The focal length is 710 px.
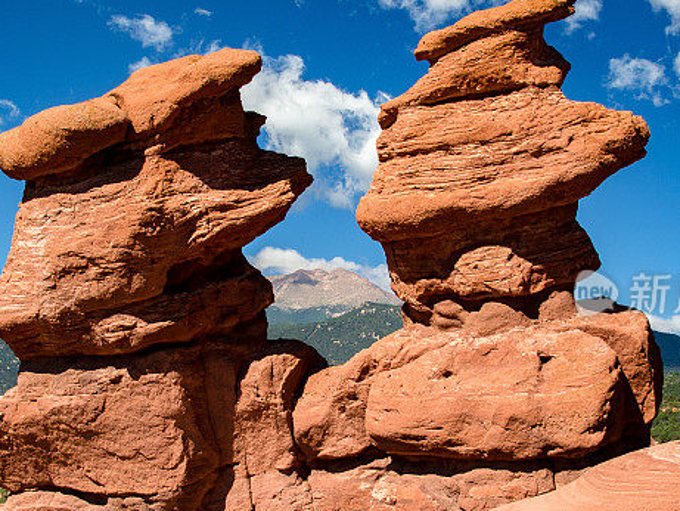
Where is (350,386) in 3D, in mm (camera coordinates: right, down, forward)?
(220, 2888, 15501)

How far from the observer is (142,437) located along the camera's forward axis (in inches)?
591

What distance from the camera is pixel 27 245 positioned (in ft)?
50.3

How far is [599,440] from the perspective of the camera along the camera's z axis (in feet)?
41.2

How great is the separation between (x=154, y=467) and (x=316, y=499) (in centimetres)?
367

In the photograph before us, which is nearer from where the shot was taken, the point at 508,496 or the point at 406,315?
the point at 508,496

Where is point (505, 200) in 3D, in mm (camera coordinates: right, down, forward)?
(3224, -1073, 14073)

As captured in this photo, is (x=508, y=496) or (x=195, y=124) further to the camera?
(x=195, y=124)

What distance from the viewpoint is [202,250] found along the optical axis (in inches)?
611

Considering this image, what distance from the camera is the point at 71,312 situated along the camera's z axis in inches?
585

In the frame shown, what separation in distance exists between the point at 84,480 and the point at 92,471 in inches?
11.9

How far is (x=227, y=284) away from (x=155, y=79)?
489 centimetres

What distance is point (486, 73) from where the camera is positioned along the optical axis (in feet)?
49.1

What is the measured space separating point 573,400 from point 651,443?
13.5 ft

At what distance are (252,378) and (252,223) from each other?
3.52m

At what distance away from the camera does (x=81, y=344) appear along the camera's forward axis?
49.9 feet

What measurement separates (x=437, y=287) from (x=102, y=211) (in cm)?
735

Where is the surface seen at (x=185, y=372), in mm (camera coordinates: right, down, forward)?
(-3461, 2617, 15520)

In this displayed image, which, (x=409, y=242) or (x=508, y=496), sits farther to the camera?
(x=409, y=242)

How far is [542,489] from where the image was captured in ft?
42.8

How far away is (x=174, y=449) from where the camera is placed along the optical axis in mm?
14992
